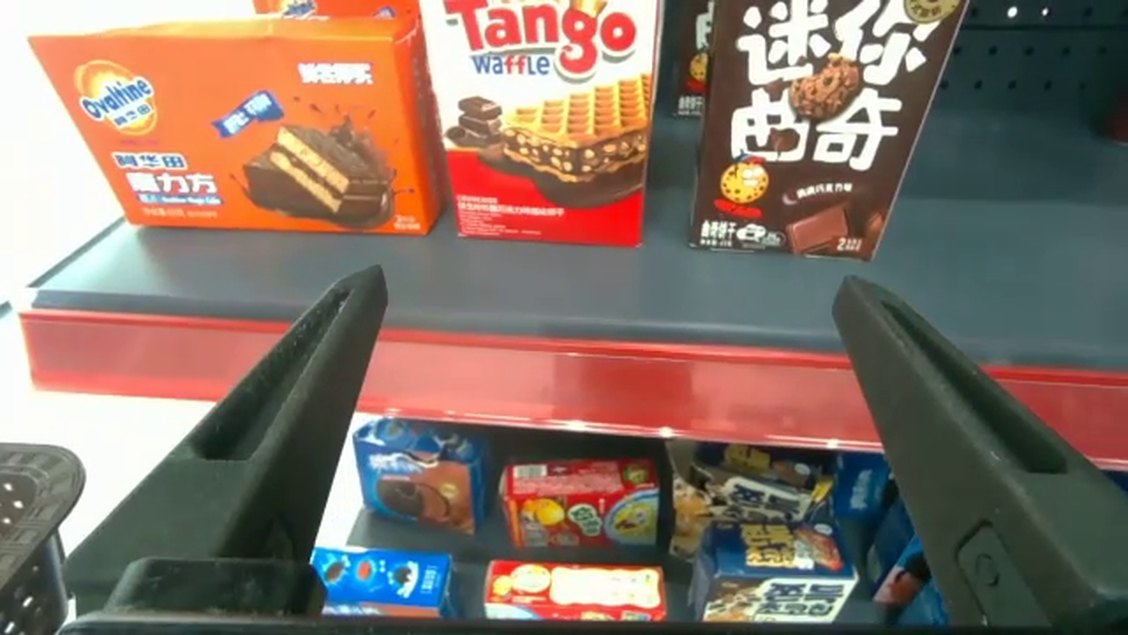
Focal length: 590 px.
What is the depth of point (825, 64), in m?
0.238
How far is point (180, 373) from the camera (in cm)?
27.6
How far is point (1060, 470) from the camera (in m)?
0.080
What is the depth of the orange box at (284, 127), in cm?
29.2
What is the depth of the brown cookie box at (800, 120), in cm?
25.2
